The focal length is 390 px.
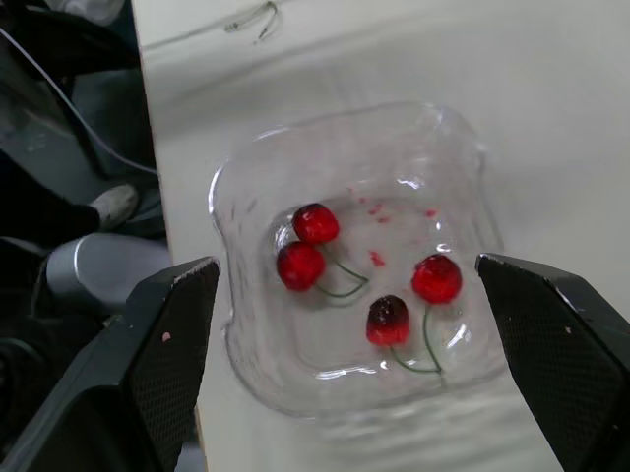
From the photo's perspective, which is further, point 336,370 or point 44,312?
point 44,312

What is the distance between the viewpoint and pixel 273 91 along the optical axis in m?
0.32

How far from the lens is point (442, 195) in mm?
262

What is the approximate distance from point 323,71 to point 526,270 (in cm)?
27.9

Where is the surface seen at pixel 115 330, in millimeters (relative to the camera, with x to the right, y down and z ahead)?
(-33, 16, 63)

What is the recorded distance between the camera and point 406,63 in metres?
0.31

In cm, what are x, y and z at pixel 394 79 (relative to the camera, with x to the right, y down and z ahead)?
(6.1, -12.4, 30.5)

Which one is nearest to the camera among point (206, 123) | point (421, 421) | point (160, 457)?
point (160, 457)

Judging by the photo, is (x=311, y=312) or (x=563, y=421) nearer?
(x=563, y=421)

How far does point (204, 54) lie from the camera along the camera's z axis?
1.138 feet

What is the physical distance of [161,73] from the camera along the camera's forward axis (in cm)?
34.9

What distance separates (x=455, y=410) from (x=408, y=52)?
0.27 meters

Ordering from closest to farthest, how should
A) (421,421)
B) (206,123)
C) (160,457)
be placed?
(160,457), (421,421), (206,123)

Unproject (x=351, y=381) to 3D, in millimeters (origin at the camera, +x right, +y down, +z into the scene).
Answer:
(21, 89, 235)

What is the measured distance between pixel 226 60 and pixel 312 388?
28.0 cm

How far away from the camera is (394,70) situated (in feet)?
1.01

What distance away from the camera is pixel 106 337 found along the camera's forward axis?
62 millimetres

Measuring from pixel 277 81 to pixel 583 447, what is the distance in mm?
317

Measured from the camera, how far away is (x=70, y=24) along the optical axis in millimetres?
876

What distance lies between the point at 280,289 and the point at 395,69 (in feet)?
0.64

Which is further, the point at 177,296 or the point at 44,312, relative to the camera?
the point at 44,312

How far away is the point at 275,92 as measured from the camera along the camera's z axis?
0.32 m

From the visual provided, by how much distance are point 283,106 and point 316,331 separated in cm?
18.1
